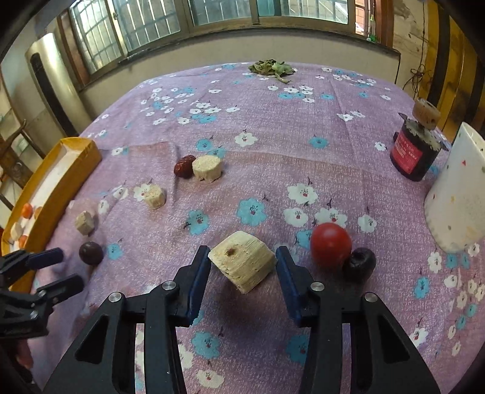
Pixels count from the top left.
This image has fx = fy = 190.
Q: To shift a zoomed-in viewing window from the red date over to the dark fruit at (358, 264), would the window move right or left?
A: Right
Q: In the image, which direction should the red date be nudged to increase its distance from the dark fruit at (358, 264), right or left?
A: Left
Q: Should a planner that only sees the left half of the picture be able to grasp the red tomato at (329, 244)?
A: No
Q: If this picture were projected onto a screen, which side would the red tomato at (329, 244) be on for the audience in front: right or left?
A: Right
